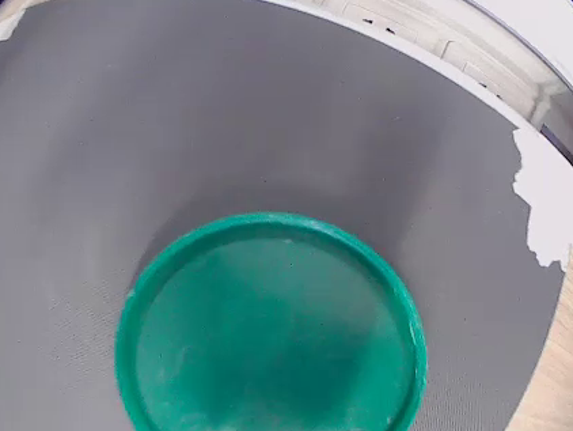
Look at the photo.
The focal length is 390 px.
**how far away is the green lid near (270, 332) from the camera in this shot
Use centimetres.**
Looks like 9.6 cm.

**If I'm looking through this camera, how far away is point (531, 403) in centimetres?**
Roughly 9.6 cm from the viewpoint.

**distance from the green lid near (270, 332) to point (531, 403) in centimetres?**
That's roughly 10.7 cm.

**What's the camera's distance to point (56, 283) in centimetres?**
Approximately 9.6 cm.

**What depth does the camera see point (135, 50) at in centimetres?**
11.1 cm or so.

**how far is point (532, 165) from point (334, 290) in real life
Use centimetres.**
About 9.0 cm apart.

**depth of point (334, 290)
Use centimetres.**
The depth is 9.8 cm.

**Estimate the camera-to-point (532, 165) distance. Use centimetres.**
11.1 cm or so.

